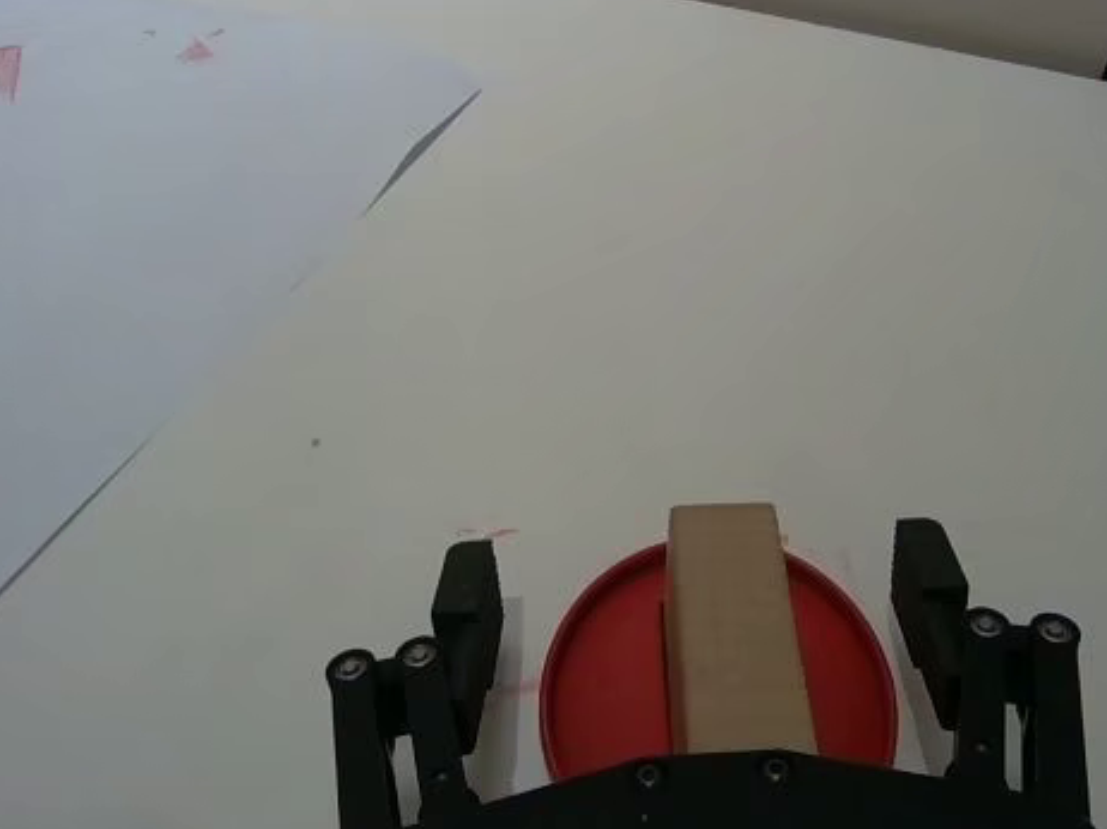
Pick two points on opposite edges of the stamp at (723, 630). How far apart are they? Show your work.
True size ~ 2.1 cm
Endpoints: (667, 634), (793, 626)
Apparent size = sqrt((793 - 667)**2 + (634 - 626)**2) = 126 px
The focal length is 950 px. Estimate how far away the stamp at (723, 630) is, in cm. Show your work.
Depth = focal length * true size / apparent size = 950 * 2.1 / 126 = 15.8 cm
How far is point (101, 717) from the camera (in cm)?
17.2
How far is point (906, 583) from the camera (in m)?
0.17
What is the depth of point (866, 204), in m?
0.28
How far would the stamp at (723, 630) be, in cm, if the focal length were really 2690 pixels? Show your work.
Depth = focal length * true size / apparent size = 2690 * 2.1 / 126 = 44.8 cm
